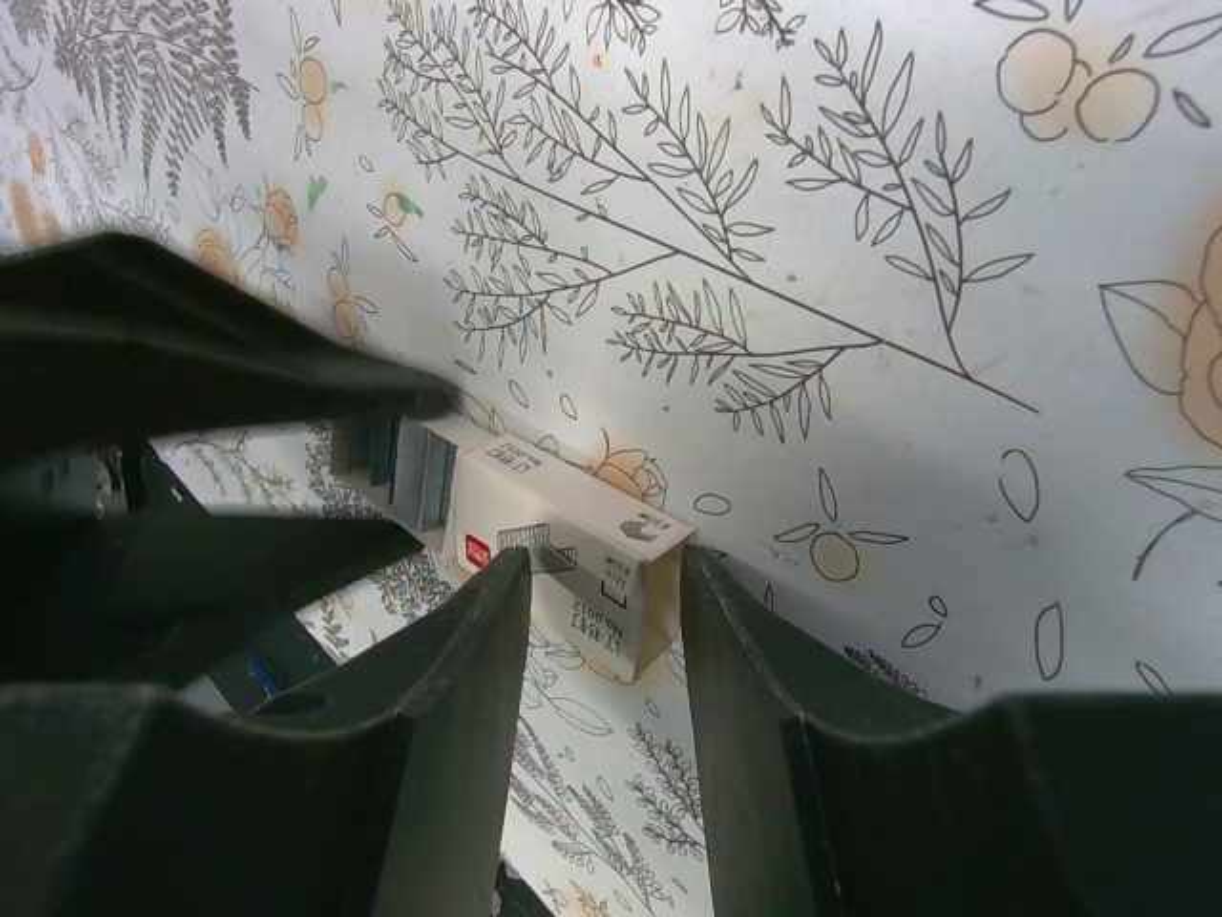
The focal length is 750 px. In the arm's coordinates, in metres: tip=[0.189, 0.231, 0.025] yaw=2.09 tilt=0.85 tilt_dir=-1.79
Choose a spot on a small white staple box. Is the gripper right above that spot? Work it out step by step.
Small white staple box: at (604, 549)
Going straight down, the gripper lands at: (604, 563)
Offset right in the picture ≈ 0.002 m
Offset up in the picture ≈ 0.005 m
Picture right, in the arm's axes = (cos(yaw), sin(yaw)) = (cos(2.09), sin(2.09)) = (-0.496, 0.868)
Picture up, in the arm's axes = (-sin(yaw), cos(yaw)) = (-0.868, -0.496)
Move = offset right × picture right + offset up × picture up = 0.002 × (-0.496, 0.868) + 0.005 × (-0.868, -0.496) = (-0.005, -0.001) m
Goal = tip + move = (0.189, 0.231) + (-0.005, -0.001) = (0.184, 0.230) m
Length of the move = √((-0.005)² + (-0.001)²) = 0.005 m
Lined up (within 0.02 m)? 0.005 < 0.02, so yes
